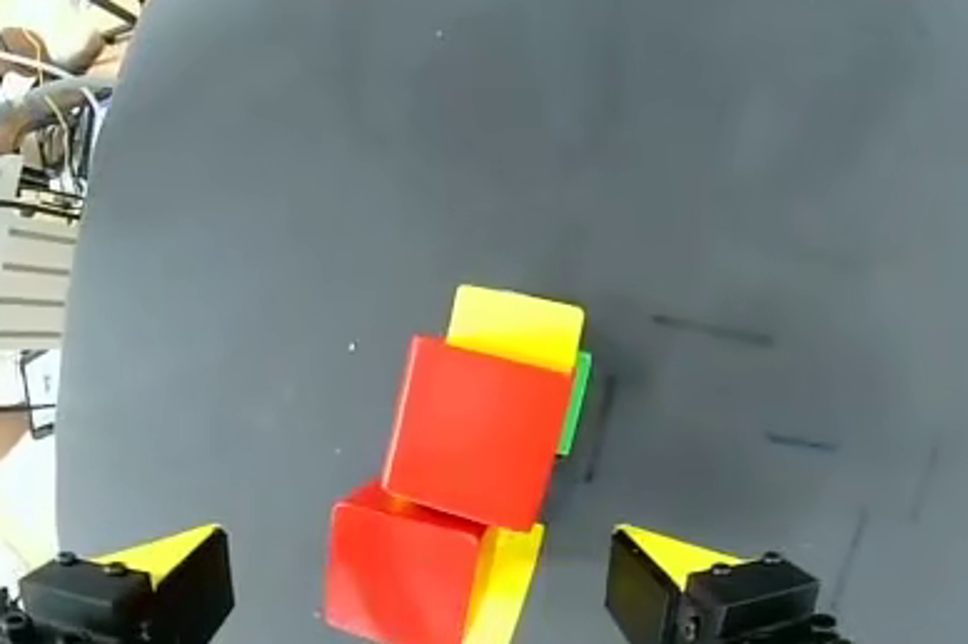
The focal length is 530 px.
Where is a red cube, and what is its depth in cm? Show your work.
Location: (480, 418)
Edges: (397, 415), (554, 456)
Apparent size = √((554 − 397)² + (456 − 415)²) = 162 px
Real size ≈ 2.9 cm
Depth = focal length × real size ÷ apparent size = 530 × 2.9 ÷ 162 = 9.5 cm
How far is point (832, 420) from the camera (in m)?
0.169
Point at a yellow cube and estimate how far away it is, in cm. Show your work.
Location: (517, 328)
Edges: (453, 313), (580, 341)
Apparent size = √((580 − 453)² + (341 − 313)²) = 130 px
Real size ≈ 3.0 cm
Depth = focal length × real size ÷ apparent size = 530 × 3.0 ÷ 130 = 12.2 cm
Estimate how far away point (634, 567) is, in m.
0.091
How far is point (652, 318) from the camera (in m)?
0.192
